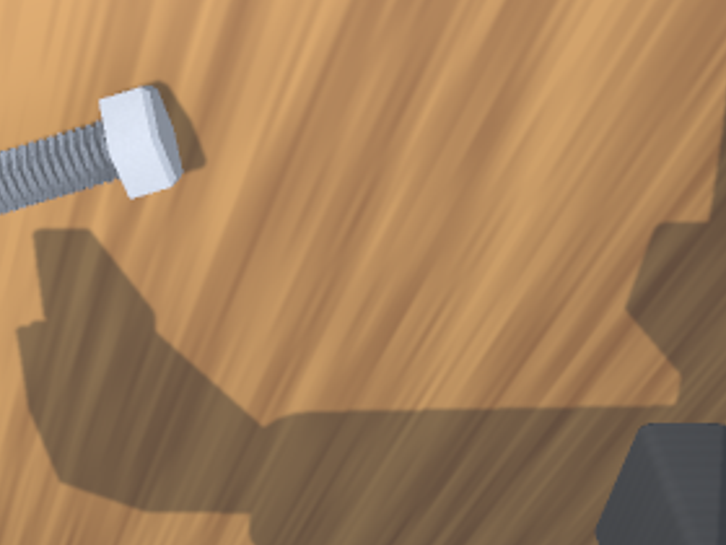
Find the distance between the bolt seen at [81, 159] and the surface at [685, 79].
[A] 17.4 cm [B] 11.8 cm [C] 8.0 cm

B

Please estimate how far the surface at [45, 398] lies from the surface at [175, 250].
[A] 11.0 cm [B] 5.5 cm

B

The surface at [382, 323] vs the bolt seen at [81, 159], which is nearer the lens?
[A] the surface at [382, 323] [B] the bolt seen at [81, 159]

B

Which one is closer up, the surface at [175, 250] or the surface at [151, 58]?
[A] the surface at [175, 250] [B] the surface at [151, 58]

B

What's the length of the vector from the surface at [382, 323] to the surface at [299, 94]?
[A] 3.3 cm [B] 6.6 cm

B

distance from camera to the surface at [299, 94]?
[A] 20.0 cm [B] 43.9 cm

A

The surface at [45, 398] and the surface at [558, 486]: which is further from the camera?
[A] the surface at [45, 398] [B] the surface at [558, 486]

B

